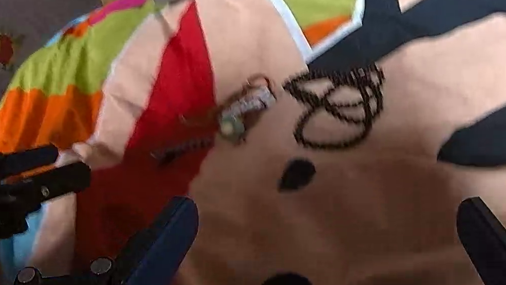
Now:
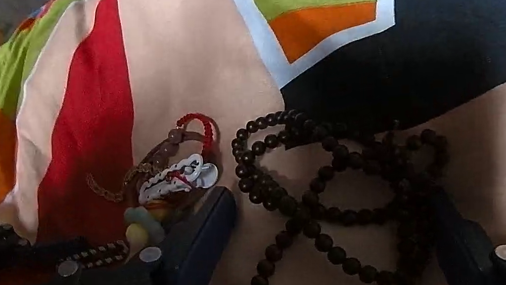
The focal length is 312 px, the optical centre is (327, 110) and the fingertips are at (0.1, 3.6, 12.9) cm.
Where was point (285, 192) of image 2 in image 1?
[313, 95]
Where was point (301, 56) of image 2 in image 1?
[317, 45]
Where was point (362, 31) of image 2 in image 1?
[347, 31]
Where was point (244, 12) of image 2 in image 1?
[288, 23]
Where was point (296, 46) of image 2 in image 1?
[314, 40]
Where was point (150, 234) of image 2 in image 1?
[235, 129]
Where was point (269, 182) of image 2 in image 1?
[304, 93]
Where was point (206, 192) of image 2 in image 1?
[269, 108]
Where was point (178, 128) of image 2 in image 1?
[248, 83]
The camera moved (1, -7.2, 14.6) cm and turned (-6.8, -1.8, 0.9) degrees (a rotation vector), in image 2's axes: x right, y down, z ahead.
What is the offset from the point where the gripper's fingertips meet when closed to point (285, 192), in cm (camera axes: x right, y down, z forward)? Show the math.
Same point in image 1: (313, 95)
Lens distortion: small
Without the rotation = (313, 95) rotated by (6.8, 1.8, -0.9) degrees = (322, 58)
Parallax in y = 58 - 192 = -134 px
Pixels from centre = 58 - 110 = -52 px
Depth = (focal length * move down - pixels from centre * move ahead) / parallax = (312 * (-7.2) - (-52) * 14.6) / (-134) = (-2246.4 - (-759.2)) / (-134) = -1487.2 / (-134) = 11.1 cm
Right of the camera = (x - centre x) * depth / focal length = (285 - 327) * 11.1 / 312 = -1.5 cm
Down from the camera = (y - centre y) * depth / focal length = (192 - 110) * 11.1 / 312 = 2.9 cm
From the fingertips = (right, down, depth) - fingertips = (-1.5, 2.9, 11.1) - (0.1, 3.6, 12.9) = (-1.6, -0.7, -1.8) cm
Between the fingers? maybe
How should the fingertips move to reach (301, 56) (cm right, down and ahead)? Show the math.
Same point in image 1: (317, 45)
Lens distortion: small
Without the rotation = (317, 45) rotated by (6.8, 1.8, -0.9) degrees = (325, 5)
Parallax in y = 5 - 56 = -51 px
Pixels from centre = 5 - 110 = -105 px
Depth = (focal length * move down - pixels from centre * move ahead) / parallax = (312 * (-7.2) - (-105) * 14.6) / (-51) = (-2246.4 - (-1533)) / (-51) = -713.4 / (-51) = 14.0 cm
Right of the camera = (x - centre x) * depth / focal length = (301 - 327) * 14.0 / 312 = -1.2 cm
Down from the camera = (y - centre y) * depth / focal length = (56 - 110) * 14.0 / 312 = -2.4 cm
From the fingertips = (right, down, depth) - fingertips = (-1.2, -2.4, 14.0) - (0.1, 3.6, 12.9) = (-1.3, -6.0, 1.1) cm
Between the fingers? no
